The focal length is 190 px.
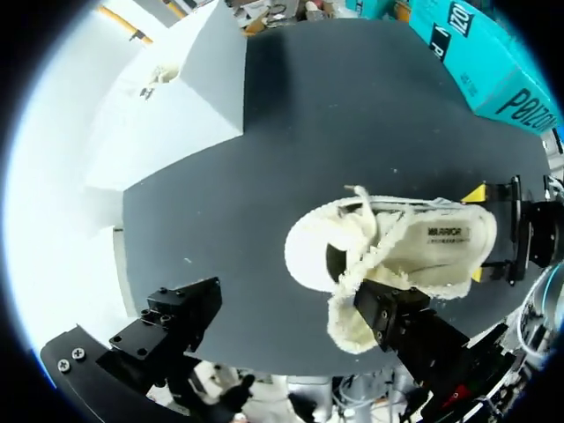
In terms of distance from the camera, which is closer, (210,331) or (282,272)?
(282,272)

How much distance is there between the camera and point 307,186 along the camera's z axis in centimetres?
21.9

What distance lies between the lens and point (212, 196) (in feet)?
0.82

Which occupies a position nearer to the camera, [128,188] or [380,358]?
[380,358]

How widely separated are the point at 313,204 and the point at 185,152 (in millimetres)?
217

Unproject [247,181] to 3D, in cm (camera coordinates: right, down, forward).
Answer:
(-5.2, -4.6, 23.7)

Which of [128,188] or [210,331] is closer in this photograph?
[210,331]

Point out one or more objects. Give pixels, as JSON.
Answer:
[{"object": "tongue", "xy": [354, 265]}]

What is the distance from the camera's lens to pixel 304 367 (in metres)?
0.21

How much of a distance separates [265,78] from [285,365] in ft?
1.48

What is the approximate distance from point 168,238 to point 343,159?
0.965ft

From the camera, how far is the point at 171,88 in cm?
12.0

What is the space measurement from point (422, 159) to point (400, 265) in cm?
13.8

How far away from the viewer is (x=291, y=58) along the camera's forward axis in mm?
233

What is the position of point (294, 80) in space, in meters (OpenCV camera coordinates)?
(0.011, -0.208, 0.229)

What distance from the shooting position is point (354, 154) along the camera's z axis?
0.683 ft

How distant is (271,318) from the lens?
0.22 metres

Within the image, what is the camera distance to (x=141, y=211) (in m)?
0.29
